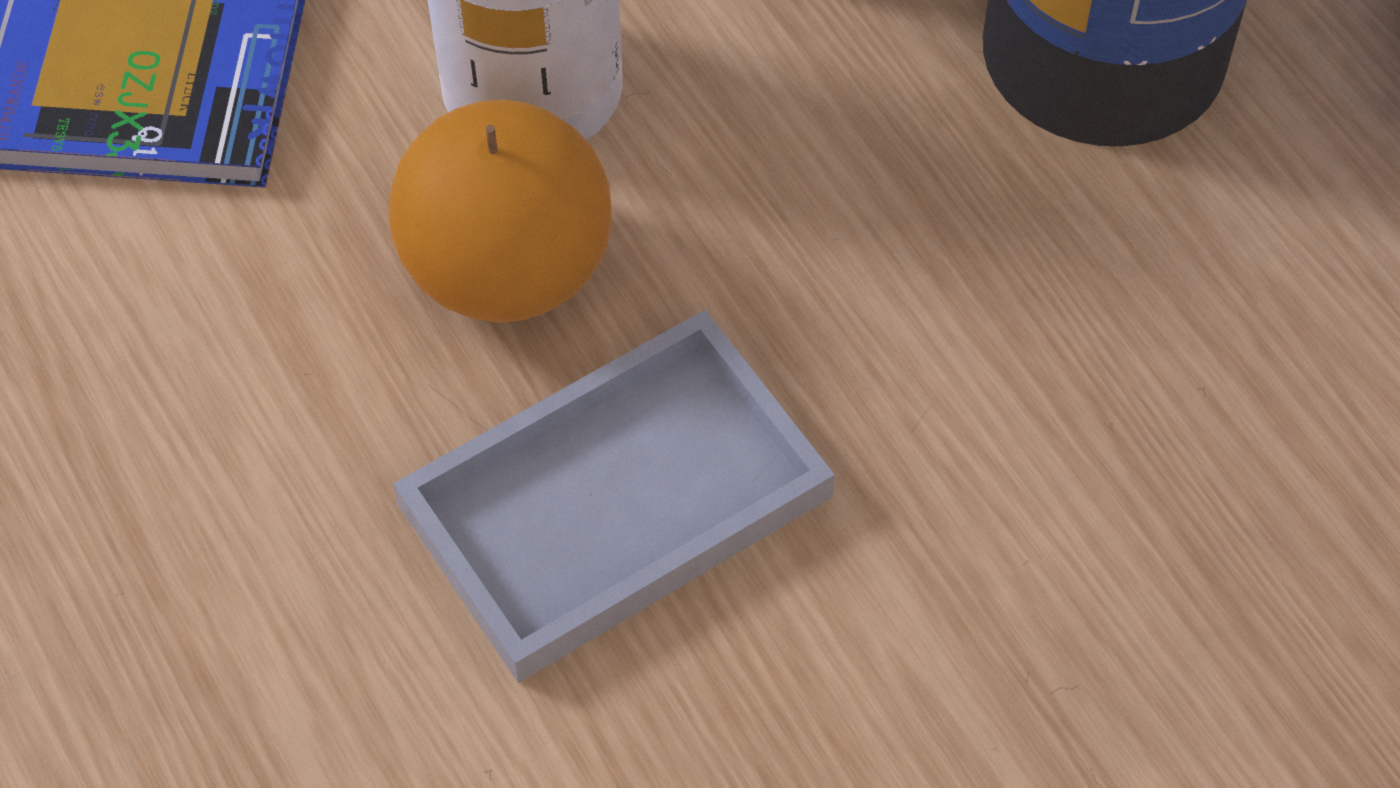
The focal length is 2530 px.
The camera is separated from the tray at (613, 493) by 70 cm.
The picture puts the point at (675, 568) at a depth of 68 cm.
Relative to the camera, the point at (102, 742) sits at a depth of 67 cm.
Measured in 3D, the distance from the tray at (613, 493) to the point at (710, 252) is 9 cm.
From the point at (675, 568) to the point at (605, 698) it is 4 cm.
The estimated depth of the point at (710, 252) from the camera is 75 cm.
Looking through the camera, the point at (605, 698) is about 68 cm away.
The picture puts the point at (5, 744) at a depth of 67 cm.
